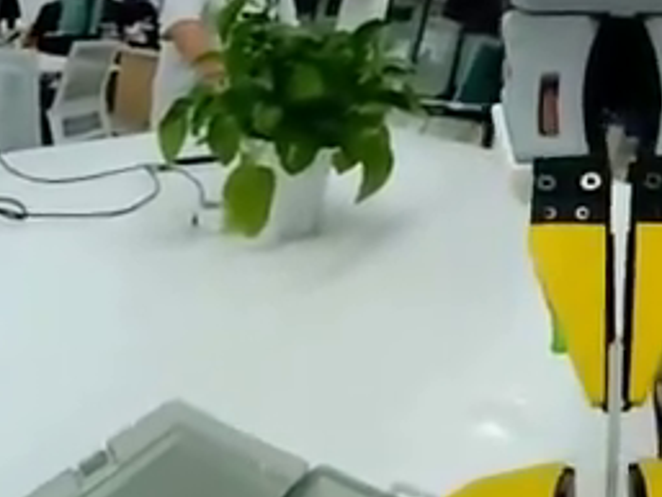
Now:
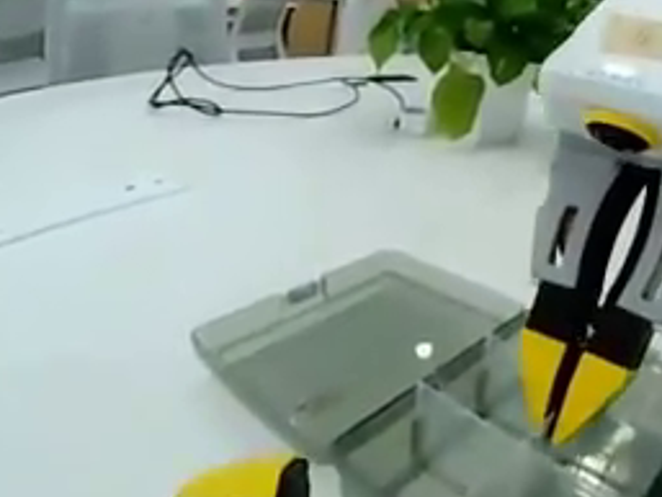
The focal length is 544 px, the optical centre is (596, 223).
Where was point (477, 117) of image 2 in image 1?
[272, 210]
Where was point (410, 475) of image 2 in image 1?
out of view
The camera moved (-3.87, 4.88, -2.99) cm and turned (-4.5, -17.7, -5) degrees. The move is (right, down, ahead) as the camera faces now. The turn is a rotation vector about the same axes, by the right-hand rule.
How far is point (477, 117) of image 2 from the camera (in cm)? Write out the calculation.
In image 1: (272, 210)
Lens distortion: too large to triangulate
Estimated depth: about 69.9 cm
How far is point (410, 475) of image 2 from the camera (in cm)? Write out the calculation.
In image 1: out of view, so can't triangulate
Estimated depth: about 22.3 cm
